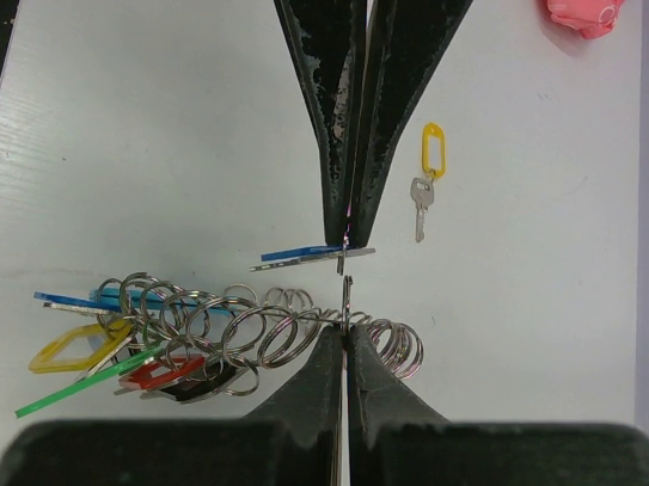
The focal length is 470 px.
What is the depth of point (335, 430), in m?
0.071
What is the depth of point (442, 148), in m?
0.401
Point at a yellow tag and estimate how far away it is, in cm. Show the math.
Position in the image: (433, 137)
Opposite edges: (433, 123), (433, 178)
Apparent size = 178 - 123 = 55 px
Physical size ≈ 4.8 cm
Depth = focal length · physical size / apparent size = 470 · 4.8 / 55 = 41.0 cm
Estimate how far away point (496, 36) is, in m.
0.460
